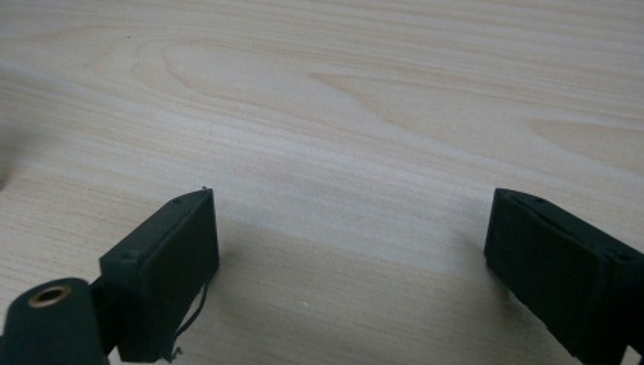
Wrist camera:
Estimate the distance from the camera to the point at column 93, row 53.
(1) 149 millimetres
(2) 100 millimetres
1
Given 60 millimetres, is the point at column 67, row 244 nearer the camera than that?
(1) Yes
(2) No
2
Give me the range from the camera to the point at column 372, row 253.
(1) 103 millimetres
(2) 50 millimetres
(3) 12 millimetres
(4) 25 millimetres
1
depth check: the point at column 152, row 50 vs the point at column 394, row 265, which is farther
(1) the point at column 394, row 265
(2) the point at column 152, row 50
2
